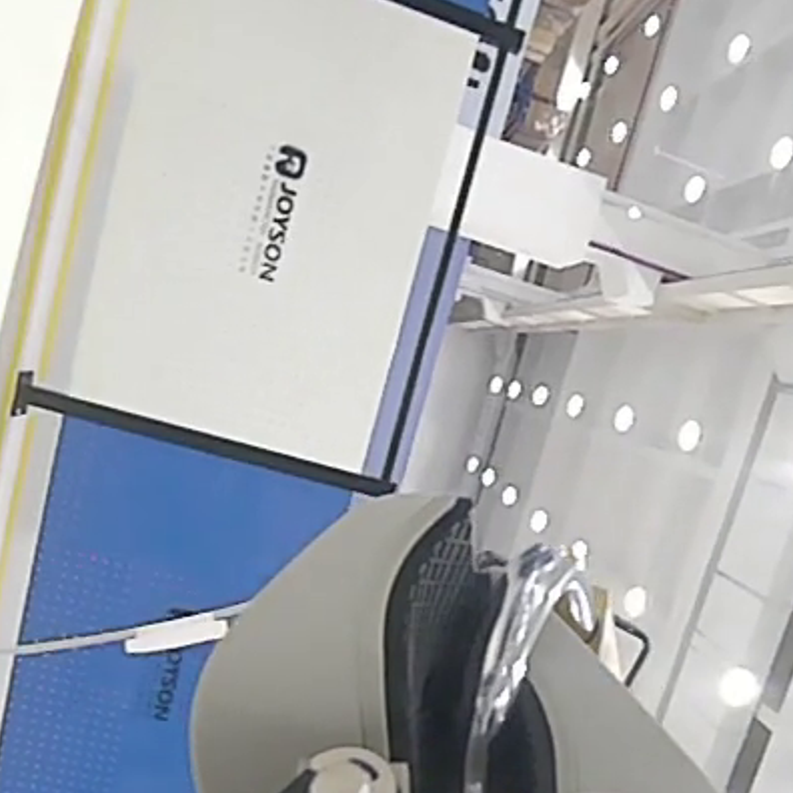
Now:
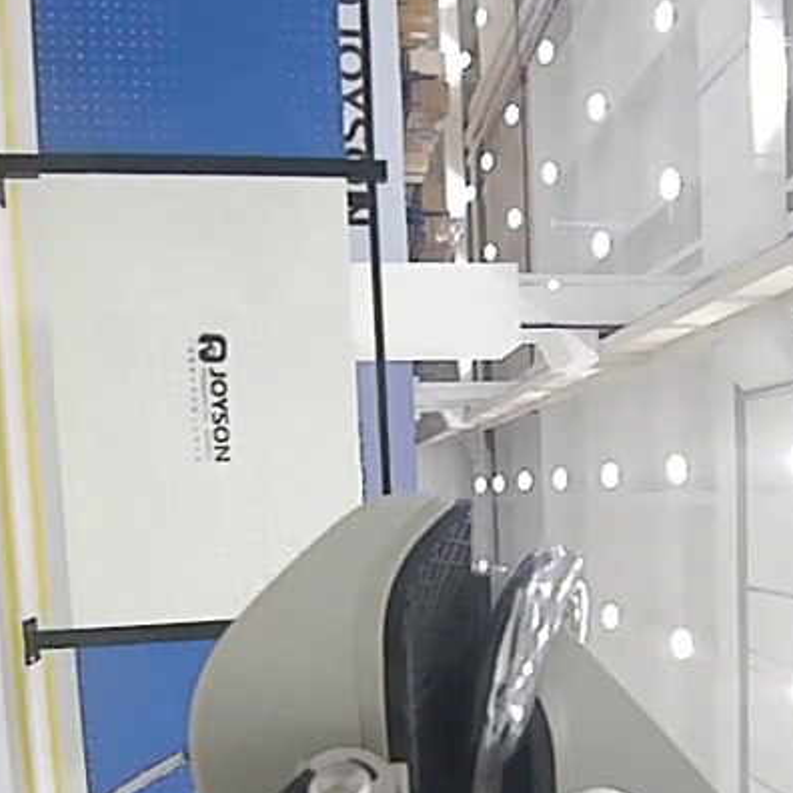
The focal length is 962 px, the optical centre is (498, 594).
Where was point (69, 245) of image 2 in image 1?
[180, 6]
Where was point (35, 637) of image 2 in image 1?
[26, 391]
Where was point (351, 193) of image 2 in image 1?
[478, 53]
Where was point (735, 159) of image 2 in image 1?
out of view
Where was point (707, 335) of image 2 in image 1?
[765, 315]
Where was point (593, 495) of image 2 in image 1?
[601, 433]
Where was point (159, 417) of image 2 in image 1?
[216, 214]
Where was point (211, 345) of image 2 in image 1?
[290, 159]
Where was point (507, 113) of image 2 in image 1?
[648, 22]
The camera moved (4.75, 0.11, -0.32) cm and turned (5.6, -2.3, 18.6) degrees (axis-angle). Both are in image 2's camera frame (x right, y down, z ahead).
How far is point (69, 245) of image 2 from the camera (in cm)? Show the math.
Same point in image 1: (180, 6)
Lens distortion: too large to triangulate
Estimated depth ≈ 291.2 cm
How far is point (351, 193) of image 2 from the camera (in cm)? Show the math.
Same point in image 1: (478, 53)
Lens distortion: too large to triangulate
Estimated depth ≈ 302.6 cm
